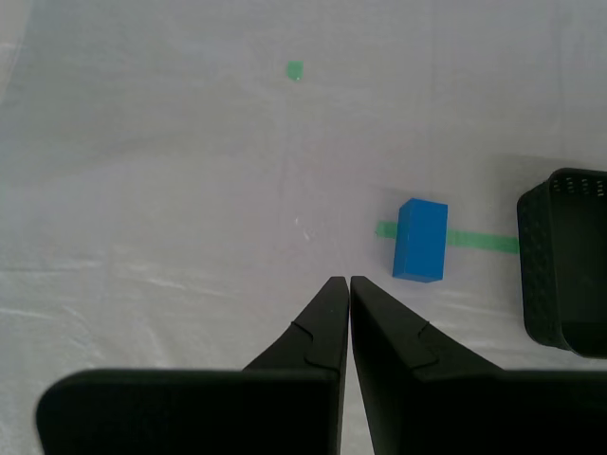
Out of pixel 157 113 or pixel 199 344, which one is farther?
pixel 157 113

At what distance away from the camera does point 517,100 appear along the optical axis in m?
0.461

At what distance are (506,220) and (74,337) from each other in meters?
0.471

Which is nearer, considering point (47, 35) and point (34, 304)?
point (34, 304)

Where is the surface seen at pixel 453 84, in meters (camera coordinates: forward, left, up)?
(0.460, -0.177, 0.182)

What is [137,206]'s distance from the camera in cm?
39.2

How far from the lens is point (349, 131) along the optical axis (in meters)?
0.432

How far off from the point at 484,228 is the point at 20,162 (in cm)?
51.0

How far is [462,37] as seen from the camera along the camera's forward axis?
479 millimetres

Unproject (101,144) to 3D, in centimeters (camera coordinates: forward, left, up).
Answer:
(40.5, 23.0, 9.5)

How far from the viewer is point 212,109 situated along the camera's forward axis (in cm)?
42.5

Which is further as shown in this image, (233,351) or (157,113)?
(157,113)

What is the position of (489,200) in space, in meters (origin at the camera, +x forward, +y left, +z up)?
(0.426, -0.205, 0.035)

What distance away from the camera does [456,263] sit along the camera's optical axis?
405 mm

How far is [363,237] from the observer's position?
0.403 m

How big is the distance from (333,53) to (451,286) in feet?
1.016

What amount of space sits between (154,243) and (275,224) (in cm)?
12.7

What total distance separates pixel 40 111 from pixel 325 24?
0.348 m

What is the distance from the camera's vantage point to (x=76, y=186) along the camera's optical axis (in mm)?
392

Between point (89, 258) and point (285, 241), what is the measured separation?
199mm

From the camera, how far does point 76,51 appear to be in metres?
0.429
